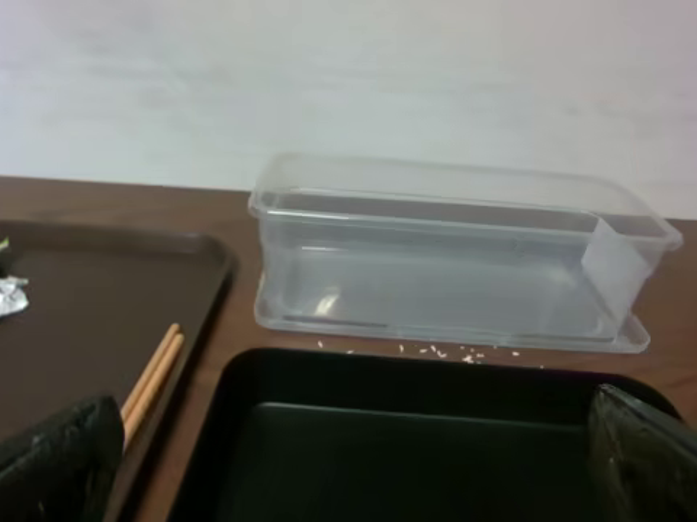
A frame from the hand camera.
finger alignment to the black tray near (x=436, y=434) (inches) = right 2.3, down 6.1
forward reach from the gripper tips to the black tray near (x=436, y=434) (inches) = 6.1
